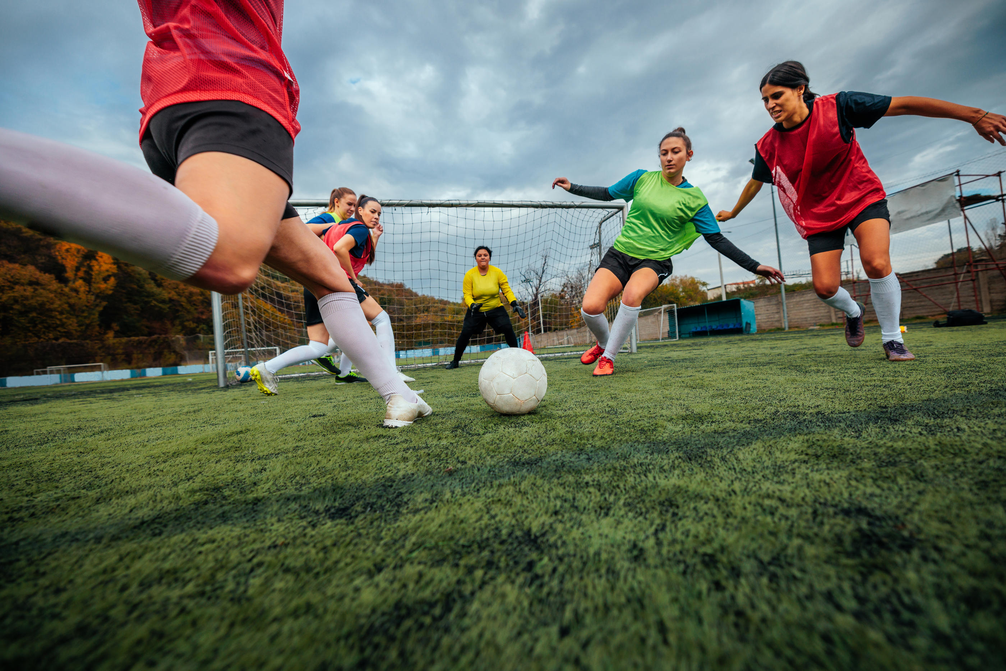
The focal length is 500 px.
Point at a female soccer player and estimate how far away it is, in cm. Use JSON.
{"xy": [649, 244], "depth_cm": 293.6}
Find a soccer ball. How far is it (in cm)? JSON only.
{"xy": [513, 381], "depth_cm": 172.8}
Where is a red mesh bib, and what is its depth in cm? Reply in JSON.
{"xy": [820, 171], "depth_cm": 244.8}
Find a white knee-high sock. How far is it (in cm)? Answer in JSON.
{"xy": [361, 344], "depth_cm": 163.0}
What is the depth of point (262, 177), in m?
1.150
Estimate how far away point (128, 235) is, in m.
1.005
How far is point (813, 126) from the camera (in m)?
2.327
